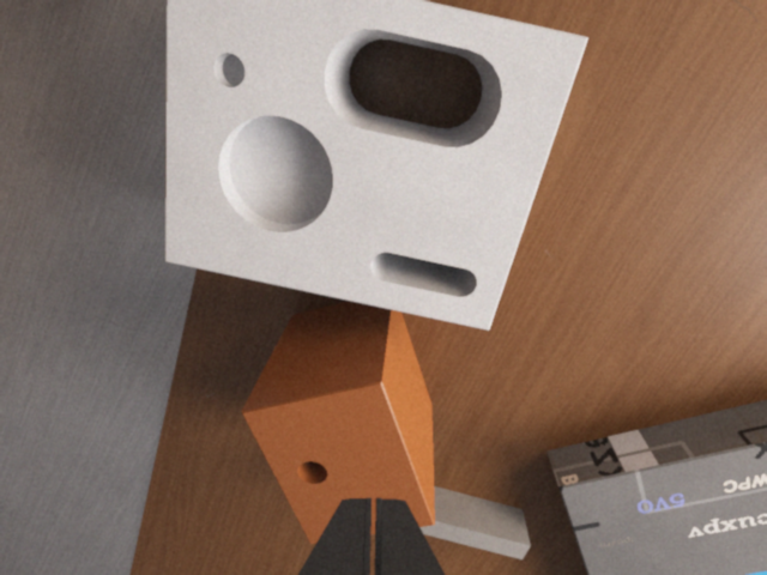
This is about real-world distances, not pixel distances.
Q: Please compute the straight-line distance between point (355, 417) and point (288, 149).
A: 3.4 inches
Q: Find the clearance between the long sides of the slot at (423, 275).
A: 0.4 inches
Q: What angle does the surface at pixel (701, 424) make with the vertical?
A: 0 degrees
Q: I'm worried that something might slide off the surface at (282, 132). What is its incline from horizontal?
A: 0 degrees
